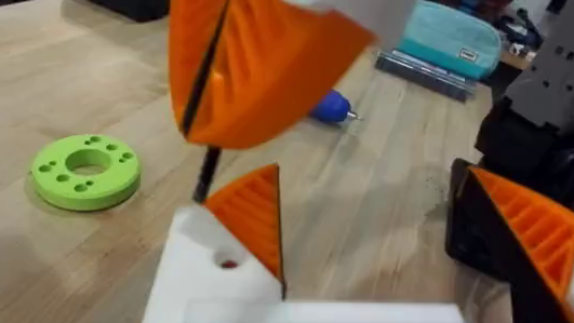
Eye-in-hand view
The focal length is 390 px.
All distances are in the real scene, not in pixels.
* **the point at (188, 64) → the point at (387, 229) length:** 34.3 cm
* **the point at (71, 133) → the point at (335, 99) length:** 32.4 cm
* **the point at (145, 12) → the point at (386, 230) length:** 53.1 cm
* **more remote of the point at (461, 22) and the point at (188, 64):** The point at (461, 22)
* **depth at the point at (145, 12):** 66.1 cm
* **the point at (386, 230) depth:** 41.9 cm
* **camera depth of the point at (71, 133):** 40.9 cm
